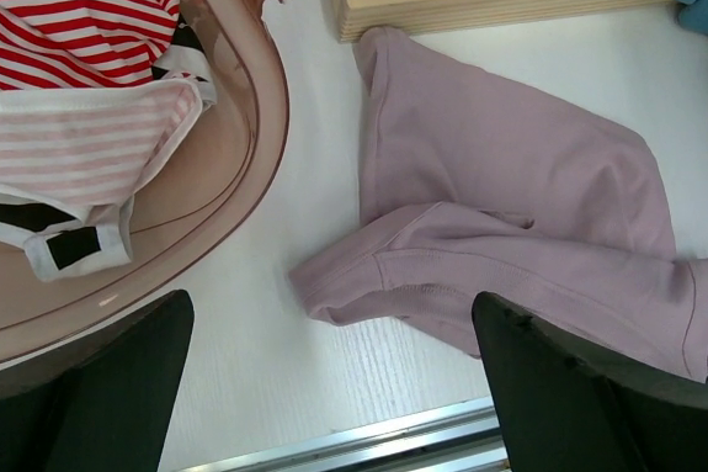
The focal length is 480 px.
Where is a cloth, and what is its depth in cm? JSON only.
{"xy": [47, 187], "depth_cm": 27.9}
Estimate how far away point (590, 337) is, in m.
0.341
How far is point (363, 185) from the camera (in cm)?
37.7
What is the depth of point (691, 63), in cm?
43.2
